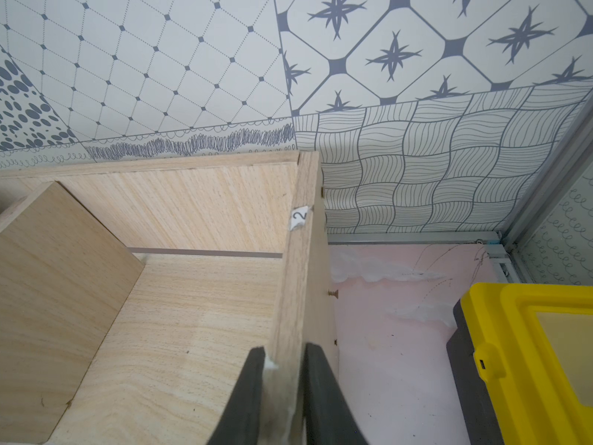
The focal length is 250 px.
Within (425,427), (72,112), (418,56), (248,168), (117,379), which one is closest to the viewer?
(248,168)

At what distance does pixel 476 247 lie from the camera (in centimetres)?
49.7

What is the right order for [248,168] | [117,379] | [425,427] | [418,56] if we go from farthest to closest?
[425,427] > [418,56] > [117,379] > [248,168]

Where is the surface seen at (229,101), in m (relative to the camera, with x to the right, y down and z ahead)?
(-0.104, -0.173, 0.372)

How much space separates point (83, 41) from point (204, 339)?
41.3 cm

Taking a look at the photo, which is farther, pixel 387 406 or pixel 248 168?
pixel 387 406

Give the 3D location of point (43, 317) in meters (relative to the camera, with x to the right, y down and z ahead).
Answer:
(-0.181, 0.063, 0.167)

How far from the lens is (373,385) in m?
0.381

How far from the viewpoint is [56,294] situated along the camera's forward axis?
176 mm

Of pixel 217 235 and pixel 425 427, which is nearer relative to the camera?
pixel 217 235

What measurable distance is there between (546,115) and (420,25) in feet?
0.716

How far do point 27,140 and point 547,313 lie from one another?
2.716ft

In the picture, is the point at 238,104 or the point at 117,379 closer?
the point at 117,379

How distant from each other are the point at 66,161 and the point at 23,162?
0.115m

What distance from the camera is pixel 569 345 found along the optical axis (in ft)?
0.769

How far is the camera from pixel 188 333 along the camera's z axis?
0.204m

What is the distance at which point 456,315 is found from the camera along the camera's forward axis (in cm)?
32.2

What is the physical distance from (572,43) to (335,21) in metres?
0.267

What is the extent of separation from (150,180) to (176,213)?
1.26 inches

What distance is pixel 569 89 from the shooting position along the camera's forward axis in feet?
1.087

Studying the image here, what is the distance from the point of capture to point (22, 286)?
156 millimetres

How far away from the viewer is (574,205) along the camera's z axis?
39.6 cm

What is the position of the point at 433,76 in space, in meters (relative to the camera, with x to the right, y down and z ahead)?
(0.175, -0.176, 0.329)
